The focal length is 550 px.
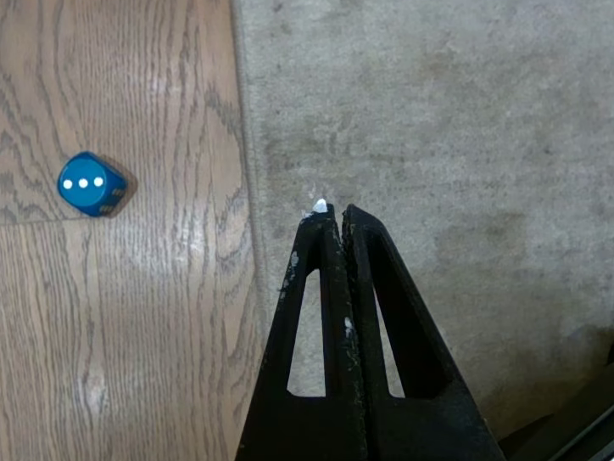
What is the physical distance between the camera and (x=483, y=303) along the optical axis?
563 mm

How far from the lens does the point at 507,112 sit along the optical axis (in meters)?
0.57

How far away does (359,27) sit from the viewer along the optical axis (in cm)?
56.8

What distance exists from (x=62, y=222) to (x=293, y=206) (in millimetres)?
239

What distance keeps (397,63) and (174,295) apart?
0.33 meters

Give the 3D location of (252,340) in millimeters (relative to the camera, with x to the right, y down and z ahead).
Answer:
(-57, 113, 565)

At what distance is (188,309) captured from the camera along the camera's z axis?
563mm

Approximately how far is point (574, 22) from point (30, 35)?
0.56 meters

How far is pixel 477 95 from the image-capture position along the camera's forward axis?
1.865 feet

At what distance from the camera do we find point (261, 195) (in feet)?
1.85

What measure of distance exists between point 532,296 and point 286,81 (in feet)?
1.09

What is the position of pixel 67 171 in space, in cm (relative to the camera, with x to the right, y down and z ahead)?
(-22.6, -5.5, 51.5)

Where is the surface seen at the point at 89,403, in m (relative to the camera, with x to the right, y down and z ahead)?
(-0.226, 0.179, 0.560)

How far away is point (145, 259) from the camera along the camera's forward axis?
0.56 metres

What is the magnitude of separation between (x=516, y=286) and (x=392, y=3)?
1.025ft

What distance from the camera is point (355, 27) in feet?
1.86

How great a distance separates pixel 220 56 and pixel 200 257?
0.21 meters

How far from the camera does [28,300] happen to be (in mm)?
562
